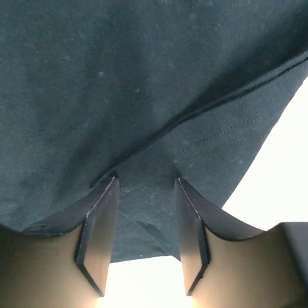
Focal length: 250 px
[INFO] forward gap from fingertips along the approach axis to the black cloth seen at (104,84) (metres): 0.022
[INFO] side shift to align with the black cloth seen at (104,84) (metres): left by 0.019
